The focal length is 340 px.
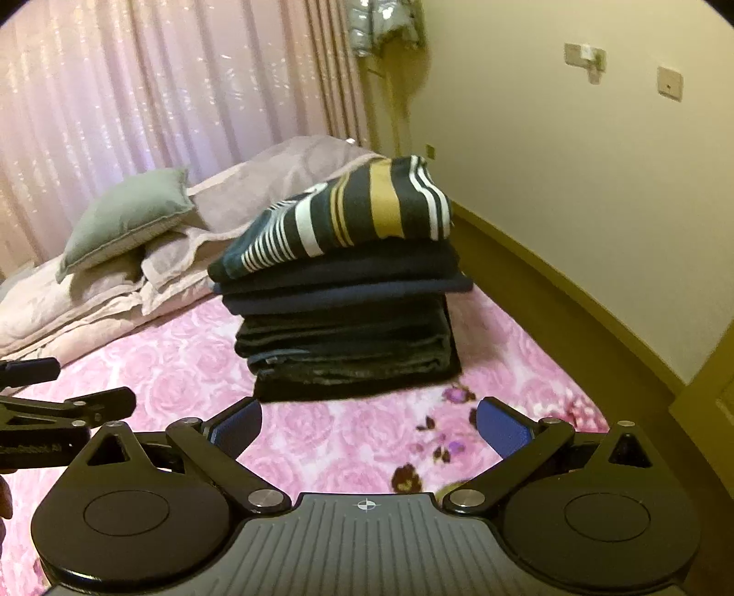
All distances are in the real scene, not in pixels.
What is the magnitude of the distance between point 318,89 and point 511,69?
3.295ft

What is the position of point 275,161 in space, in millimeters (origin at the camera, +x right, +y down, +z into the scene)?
(-252, -471, 928)

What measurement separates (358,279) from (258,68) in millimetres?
1645

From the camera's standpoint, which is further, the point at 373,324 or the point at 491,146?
the point at 491,146

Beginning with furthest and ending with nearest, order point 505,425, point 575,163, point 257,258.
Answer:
1. point 575,163
2. point 257,258
3. point 505,425

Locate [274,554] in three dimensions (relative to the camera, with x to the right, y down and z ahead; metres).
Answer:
(-0.013, 0.037, 0.043)

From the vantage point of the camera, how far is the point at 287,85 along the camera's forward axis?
148.2cm

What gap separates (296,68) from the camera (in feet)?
4.714

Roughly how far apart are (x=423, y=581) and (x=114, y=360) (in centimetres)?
86.3

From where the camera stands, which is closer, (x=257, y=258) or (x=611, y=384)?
(x=257, y=258)

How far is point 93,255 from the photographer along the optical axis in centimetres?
62.8

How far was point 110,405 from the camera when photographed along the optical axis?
0.148 metres

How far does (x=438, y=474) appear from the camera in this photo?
0.414 meters

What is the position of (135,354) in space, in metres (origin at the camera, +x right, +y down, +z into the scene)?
(-0.516, 0.083, 0.668)

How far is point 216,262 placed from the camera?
408mm

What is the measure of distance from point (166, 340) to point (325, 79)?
158.5 cm

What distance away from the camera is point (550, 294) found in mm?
1382

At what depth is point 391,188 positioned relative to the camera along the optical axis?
39.5 centimetres

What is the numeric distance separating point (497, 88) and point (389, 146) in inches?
35.31

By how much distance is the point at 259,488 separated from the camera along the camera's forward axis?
6.1 cm

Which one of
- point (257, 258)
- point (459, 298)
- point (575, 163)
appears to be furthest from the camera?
point (575, 163)

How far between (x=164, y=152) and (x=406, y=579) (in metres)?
1.940

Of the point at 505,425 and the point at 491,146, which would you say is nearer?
the point at 505,425
